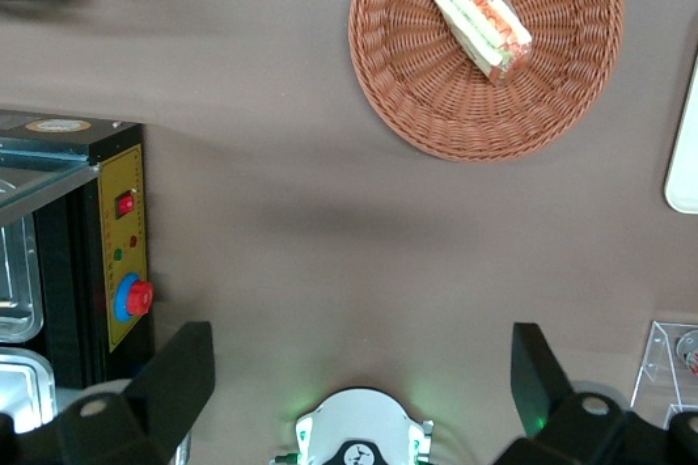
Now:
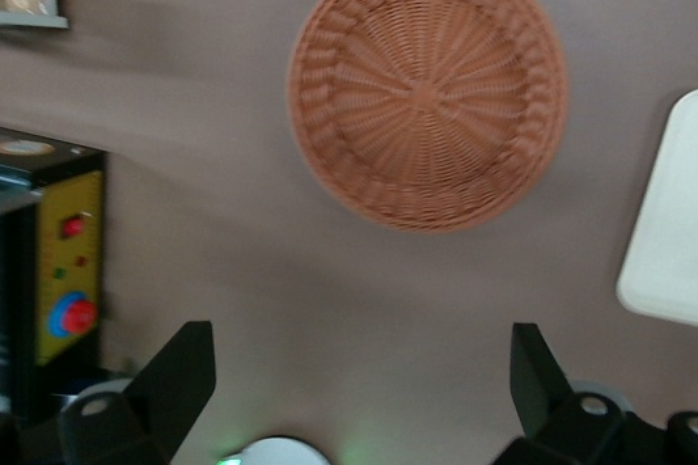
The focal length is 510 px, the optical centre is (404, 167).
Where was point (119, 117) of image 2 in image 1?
[154, 85]
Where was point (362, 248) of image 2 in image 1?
[422, 190]
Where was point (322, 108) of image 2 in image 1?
[381, 50]
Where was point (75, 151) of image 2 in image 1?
[114, 125]
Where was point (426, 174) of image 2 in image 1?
[485, 108]
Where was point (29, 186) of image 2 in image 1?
[88, 161]
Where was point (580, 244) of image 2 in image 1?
[629, 158]
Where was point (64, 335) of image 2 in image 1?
[128, 319]
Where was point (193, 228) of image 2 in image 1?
[244, 193]
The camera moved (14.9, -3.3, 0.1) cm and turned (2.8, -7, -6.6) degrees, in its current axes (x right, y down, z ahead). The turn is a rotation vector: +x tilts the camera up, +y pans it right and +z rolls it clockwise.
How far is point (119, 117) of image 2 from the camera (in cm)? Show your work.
Same point in image 1: (154, 85)
Lens distortion: small
Without the rotation = (154, 85) rotated by (-2.8, 7, 6.6) degrees = (238, 91)
Parallax in x = 238 - 119 = 119 px
Pixels from centre = 238 - 404 = -166 px
Depth = (focal length * move right - pixels from centre * move ahead) / parallax = (510 * 14.9 - (-166) * 0.1) / 119 = (7599 - (-16.6)) / 119 = 7615.6 / 119 = 64.0 cm
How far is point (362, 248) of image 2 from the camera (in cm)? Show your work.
Same point in image 1: (422, 190)
Lens distortion: small
Without the rotation = (422, 190) rotated by (-2.8, 7, 6.6) degrees = (481, 221)
Parallax in x = 481 - 362 = 119 px
Pixels from centre = 481 - 404 = 77 px
Depth = (focal length * move right - pixels from centre * move ahead) / parallax = (510 * 14.9 - 77 * 0.1) / 119 = (7599 - 7.7) / 119 = 7591.3 / 119 = 63.8 cm
